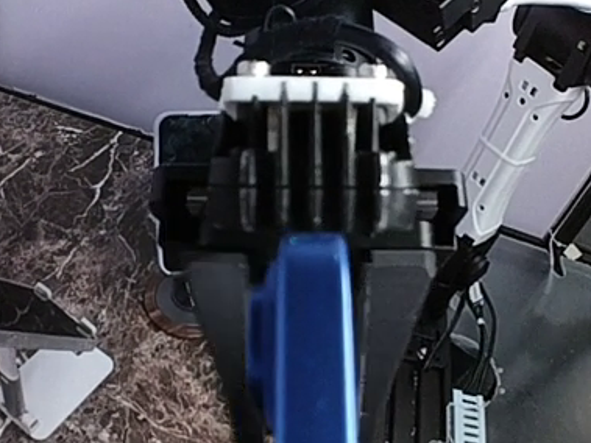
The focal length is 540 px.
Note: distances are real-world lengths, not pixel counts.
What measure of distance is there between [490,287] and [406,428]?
0.909 feet

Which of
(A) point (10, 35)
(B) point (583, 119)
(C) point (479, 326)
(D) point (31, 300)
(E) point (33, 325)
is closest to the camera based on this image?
(E) point (33, 325)

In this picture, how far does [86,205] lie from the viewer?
0.618m

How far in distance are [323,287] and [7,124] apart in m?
0.750

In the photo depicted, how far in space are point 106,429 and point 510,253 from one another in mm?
626

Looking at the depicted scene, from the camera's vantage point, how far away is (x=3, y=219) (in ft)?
1.843

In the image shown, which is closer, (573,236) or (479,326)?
(479,326)

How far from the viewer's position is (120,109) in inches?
31.86

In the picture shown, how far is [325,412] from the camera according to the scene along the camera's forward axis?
0.062 metres

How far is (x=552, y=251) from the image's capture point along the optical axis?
802 mm

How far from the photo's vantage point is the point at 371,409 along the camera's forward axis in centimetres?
15.6

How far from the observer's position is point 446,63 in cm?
68.4

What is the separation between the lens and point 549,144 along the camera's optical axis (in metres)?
0.725

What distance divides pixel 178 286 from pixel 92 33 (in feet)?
1.417

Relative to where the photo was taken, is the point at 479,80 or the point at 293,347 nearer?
the point at 293,347

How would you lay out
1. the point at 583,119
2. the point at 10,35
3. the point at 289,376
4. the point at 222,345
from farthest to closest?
the point at 10,35
the point at 583,119
the point at 222,345
the point at 289,376

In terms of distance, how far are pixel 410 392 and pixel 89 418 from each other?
32.9 centimetres

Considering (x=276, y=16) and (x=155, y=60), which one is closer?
(x=276, y=16)

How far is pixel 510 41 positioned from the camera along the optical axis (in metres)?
0.643

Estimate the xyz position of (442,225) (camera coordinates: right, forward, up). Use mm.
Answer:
(47, 167, -1)

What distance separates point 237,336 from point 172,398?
0.361 m

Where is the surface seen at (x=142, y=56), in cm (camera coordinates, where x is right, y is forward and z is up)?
(-22.7, 74.5, 24.1)

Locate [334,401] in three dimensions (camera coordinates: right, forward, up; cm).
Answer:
(0.5, 6.3, -2.2)
